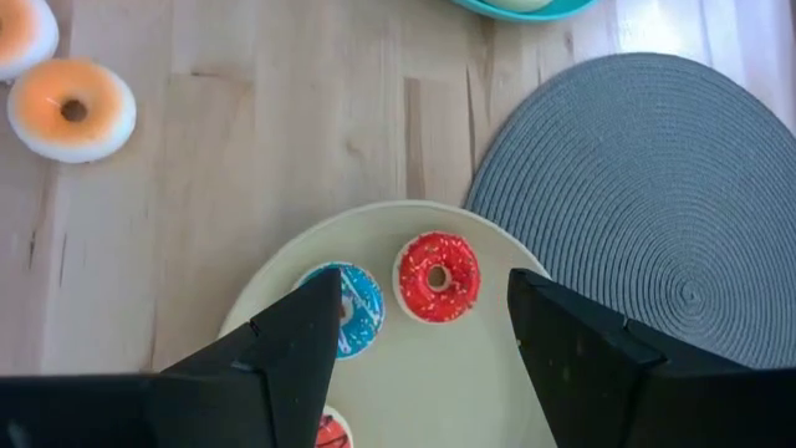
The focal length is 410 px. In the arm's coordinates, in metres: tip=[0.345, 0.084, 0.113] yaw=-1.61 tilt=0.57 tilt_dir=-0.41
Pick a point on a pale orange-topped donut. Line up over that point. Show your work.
Pale orange-topped donut: pixel (70, 98)
Spot straight below the gripper: (369, 290)
Gap right in the picture ≈ -0.143 m
Gap up in the picture ≈ 0.087 m
Picture right, in the arm's axes = (cos(yaw), sin(yaw)) = (cos(-1.61), sin(-1.61)) = (-0.039, -0.999)
Picture up, in the arm's axes = (-sin(yaw), cos(yaw)) = (0.999, -0.039)
Move = gap right × picture right + gap up × picture up = -0.143 × (-0.039, -0.999) + 0.087 × (0.999, -0.039) = (0.092, 0.139) m
Target = tip + move = (0.345, 0.084) + (0.092, 0.139) = (0.437, 0.223) m
Length of the move = √(0.092² + 0.139²) = 0.167 m
Lined up already (within 0.02 m)? 0.167 ≥ 0.02, so no
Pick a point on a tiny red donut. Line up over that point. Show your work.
Tiny red donut: pixel (435, 273)
Spot straight below the gripper: (369, 290)
Gap right in the picture ≈ 0.040 m
Gap up in the picture ≈ 0.010 m
Picture right, in the arm's axes = (cos(yaw), sin(yaw)) = (cos(-1.61), sin(-1.61)) = (-0.039, -0.999)
Picture up, in the arm's axes = (-sin(yaw), cos(yaw)) = (0.999, -0.039)
Move = gap right × picture right + gap up × picture up = 0.040 × (-0.039, -0.999) + 0.010 × (0.999, -0.039) = (0.008, -0.040) m
Target = tip + move = (0.345, 0.084) + (0.008, -0.040) = (0.353, 0.044) m
Length of the move = √(0.008² + (-0.040)²) = 0.041 m
Lined up already (within 0.02 m)? 0.041 ≥ 0.02, so no
